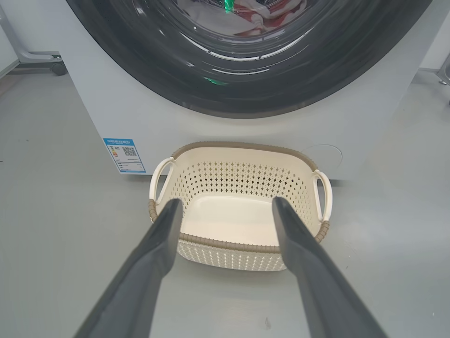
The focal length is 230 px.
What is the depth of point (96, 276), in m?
0.424
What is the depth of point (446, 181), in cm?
59.3
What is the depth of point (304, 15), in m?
0.328
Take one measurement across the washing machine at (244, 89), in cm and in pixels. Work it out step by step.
Real size ≈ 56.4 cm
Opposite edges: (77, 89), (406, 89)
Apparent size = 406 - 77 = 329 px
